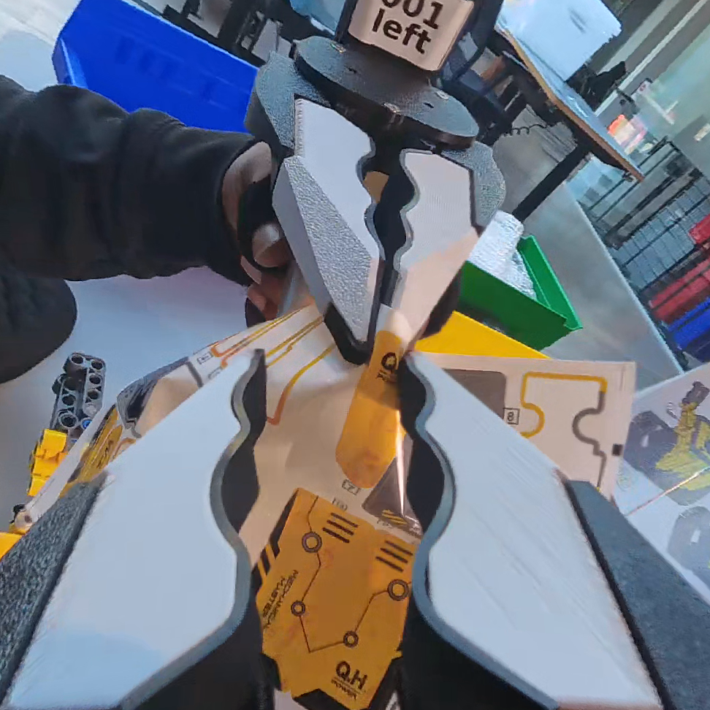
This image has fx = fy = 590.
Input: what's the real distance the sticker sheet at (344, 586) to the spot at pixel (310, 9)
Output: About 2817 mm.
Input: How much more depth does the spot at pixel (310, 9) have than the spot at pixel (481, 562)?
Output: About 2474 mm.
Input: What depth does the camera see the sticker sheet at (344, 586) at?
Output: About 135 mm.
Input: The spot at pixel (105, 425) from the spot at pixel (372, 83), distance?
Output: About 149 mm.
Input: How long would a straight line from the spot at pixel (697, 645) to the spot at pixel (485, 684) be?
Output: About 26 mm.
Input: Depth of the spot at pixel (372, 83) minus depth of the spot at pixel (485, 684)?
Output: About 156 mm.
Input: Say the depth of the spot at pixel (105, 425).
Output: About 176 mm.
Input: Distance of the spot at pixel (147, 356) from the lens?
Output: About 444 mm.
